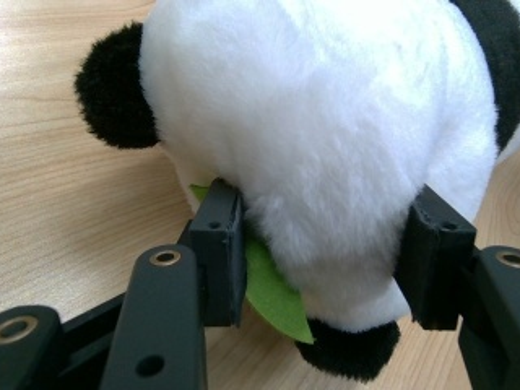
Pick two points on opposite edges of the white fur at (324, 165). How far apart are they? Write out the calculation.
Physical size ≈ 9.3 cm
Opposite edges: (177, 165), (491, 165)
Size in the image = 491 − 177 = 314 px
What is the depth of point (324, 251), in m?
0.086
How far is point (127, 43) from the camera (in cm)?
9.4
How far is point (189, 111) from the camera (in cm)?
9.2
